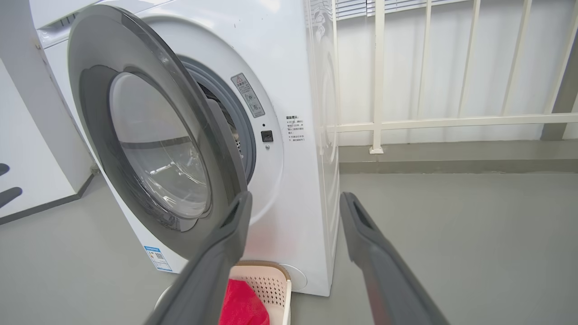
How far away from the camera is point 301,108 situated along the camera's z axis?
37.5cm

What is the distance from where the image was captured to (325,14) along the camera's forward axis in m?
0.519

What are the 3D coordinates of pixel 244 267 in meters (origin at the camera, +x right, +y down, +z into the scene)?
(-0.103, 0.271, 0.556)

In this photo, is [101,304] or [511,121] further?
[511,121]

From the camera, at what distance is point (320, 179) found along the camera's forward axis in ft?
1.415

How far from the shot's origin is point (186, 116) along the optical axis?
0.945ft

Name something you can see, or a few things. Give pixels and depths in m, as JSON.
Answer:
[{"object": "white wall", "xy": [487, 67], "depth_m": 0.987}, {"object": "white railing", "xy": [451, 122], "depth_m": 1.060}]

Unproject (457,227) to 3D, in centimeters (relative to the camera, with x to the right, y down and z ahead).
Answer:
(59.9, 23.1, 74.5)

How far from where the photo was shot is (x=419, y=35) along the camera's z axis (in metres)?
1.010

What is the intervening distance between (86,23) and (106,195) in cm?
153.2

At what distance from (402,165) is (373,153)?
15.7cm

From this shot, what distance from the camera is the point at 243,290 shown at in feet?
1.764

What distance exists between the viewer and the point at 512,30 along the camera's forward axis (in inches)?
35.54

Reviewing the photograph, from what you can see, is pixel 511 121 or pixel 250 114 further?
pixel 511 121

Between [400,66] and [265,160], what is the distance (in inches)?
39.34

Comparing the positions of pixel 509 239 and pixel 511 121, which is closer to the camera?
pixel 509 239

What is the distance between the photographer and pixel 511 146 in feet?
3.494

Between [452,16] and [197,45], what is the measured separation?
1154mm
